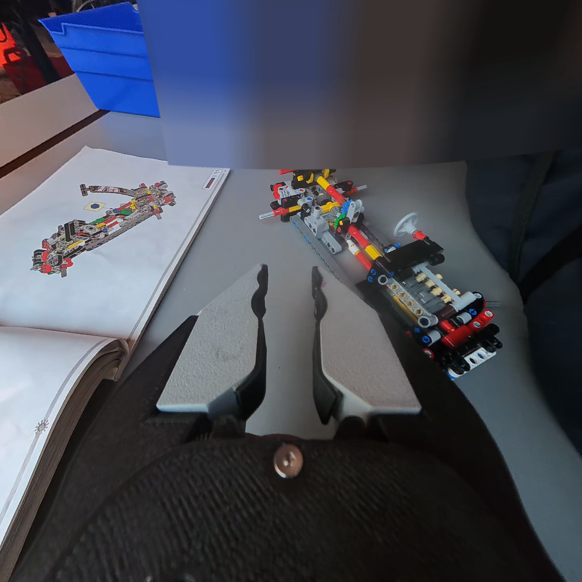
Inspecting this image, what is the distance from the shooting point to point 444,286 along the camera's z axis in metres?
0.182

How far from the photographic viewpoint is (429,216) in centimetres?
28.5

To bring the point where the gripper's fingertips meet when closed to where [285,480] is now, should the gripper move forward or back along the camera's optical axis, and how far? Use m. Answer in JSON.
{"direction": "back", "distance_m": 0.105}

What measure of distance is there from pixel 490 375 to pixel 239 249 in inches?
9.07

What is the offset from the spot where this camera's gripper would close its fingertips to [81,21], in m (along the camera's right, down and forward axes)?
(-0.316, -0.392, 0.217)

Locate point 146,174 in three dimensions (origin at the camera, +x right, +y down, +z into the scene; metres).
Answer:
(-0.179, -0.144, 0.302)

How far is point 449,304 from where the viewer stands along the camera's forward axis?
177mm

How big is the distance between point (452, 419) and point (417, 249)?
0.146 meters

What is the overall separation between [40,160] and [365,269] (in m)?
0.426

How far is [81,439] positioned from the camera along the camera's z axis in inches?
5.62

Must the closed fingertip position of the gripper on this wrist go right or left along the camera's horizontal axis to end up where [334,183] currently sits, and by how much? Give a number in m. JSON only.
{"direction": "right", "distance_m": 0.049}

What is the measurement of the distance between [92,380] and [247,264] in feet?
0.454

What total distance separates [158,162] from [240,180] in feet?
0.369

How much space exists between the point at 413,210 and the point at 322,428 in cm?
26.1

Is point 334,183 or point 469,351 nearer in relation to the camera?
point 469,351

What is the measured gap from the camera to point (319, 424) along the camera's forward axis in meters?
0.154

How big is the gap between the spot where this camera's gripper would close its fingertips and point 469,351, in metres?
0.127

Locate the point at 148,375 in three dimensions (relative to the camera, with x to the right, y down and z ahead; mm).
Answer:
(-41, 25, 71)

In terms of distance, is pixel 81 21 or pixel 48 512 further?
pixel 81 21

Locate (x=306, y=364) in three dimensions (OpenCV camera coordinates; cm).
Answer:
(1.1, 5.3, 17.6)

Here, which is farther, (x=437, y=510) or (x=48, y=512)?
(x=48, y=512)

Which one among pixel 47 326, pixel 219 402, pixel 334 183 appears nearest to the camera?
pixel 219 402

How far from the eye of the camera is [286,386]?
166mm

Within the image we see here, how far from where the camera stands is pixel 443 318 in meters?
0.174

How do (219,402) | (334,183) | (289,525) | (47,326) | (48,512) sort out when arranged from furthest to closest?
1. (334,183)
2. (47,326)
3. (48,512)
4. (219,402)
5. (289,525)

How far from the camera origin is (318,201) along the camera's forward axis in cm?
25.6

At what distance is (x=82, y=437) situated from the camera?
0.470 ft
